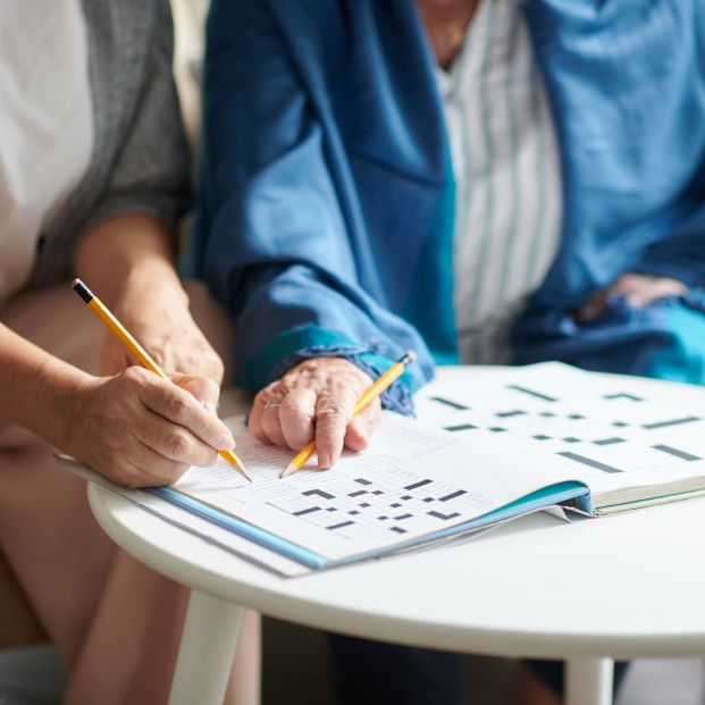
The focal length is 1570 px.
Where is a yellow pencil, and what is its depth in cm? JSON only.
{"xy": [137, 352], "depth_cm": 103.6}
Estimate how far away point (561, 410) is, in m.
1.17
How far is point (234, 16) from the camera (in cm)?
147.9
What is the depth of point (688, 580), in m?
0.90
